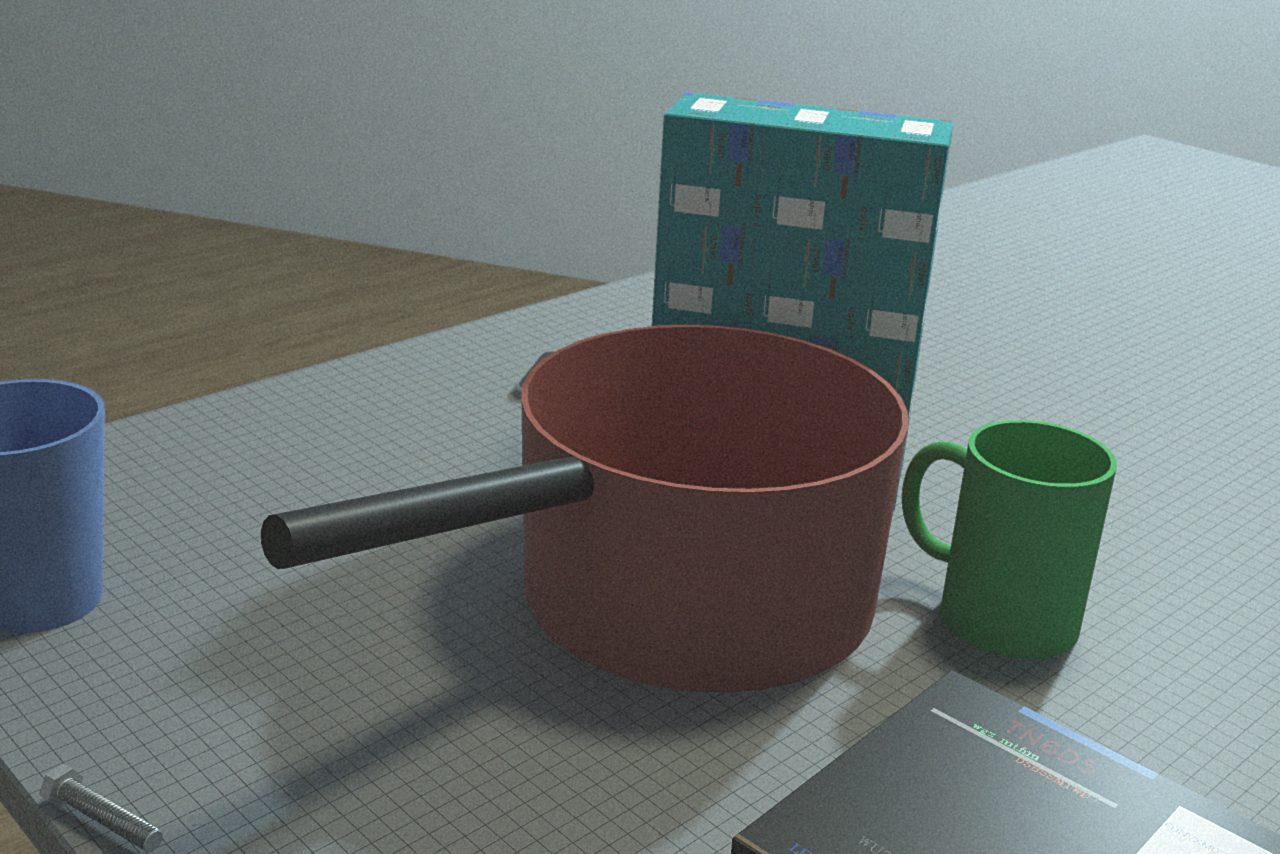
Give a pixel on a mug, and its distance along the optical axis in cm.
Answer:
[1018, 534], 72.1 cm

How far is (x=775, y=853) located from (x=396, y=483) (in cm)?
42.0

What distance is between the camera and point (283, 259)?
342.5 cm

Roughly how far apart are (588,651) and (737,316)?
0.237 metres

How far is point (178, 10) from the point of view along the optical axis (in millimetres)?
3451

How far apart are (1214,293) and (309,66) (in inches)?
102.35

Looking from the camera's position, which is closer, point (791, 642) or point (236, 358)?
point (791, 642)

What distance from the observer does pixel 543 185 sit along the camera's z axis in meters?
3.341

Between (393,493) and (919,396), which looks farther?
(919,396)

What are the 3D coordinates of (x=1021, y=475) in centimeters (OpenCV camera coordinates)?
(20.7, 2.6, 78.3)

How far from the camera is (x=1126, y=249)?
1364 millimetres

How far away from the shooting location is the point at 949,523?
87.5cm

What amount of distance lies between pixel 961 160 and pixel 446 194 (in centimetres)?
120.7

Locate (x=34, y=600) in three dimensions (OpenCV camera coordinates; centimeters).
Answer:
(-30.2, 8.7, 71.8)

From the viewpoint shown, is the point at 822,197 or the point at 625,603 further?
the point at 822,197

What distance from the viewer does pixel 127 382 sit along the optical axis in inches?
109.34

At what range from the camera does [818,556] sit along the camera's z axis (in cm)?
69.0

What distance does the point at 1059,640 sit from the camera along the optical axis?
75.0 centimetres
